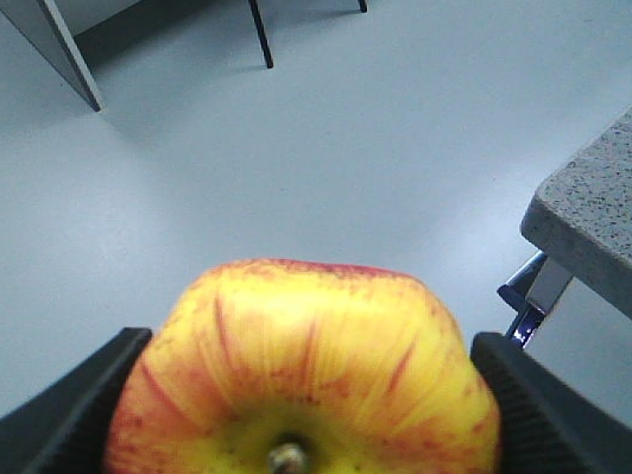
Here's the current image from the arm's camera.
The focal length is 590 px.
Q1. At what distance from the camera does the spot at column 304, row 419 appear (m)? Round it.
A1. 0.09 m.

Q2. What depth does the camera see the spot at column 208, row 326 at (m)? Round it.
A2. 0.09 m.

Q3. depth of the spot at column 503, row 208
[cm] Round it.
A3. 135 cm.

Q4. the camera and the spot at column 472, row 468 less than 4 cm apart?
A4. No.

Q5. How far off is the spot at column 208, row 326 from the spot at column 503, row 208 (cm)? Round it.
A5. 133 cm.

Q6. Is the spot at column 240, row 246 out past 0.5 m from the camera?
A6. Yes.

